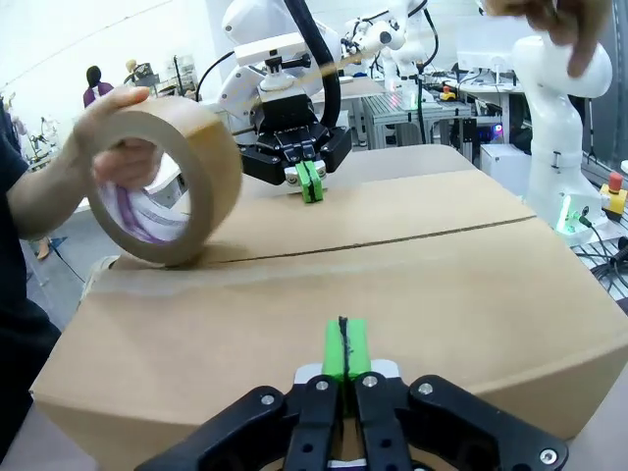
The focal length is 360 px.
The surface at (547, 181) or the surface at (225, 421), which one's closer? The closer one is the surface at (225, 421).
depth from camera for the surface at (375, 134) It's about 206.2cm away.
dist the surface at (225, 421) to the surface at (430, 137)? Around 234.6cm.
Please tell me the depth of the surface at (243, 230) as seen from the camera. Roughly 29.4cm from the viewpoint.
How far back is the surface at (430, 137) relative to the surface at (494, 352), as seen by the camera? I'd say 203.0cm.
